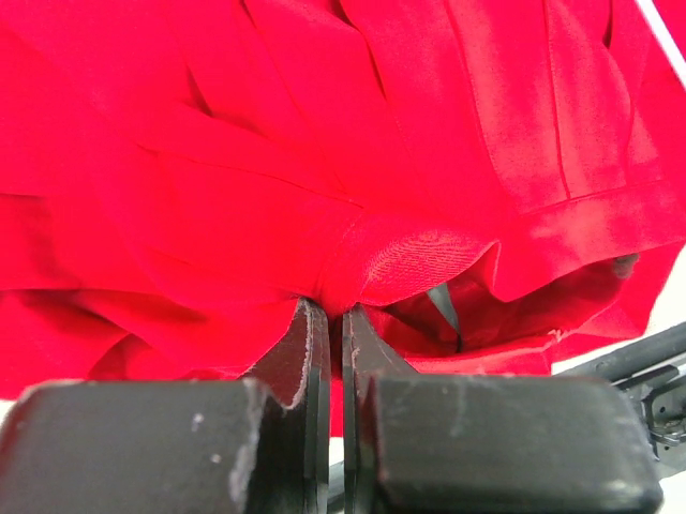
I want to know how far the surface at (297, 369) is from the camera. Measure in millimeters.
84

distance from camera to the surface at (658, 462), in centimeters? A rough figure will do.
39

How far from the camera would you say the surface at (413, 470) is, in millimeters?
31

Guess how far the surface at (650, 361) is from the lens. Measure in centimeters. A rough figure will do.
39

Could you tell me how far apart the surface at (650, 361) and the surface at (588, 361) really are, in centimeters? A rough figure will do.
7

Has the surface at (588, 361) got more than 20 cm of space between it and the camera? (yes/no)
yes

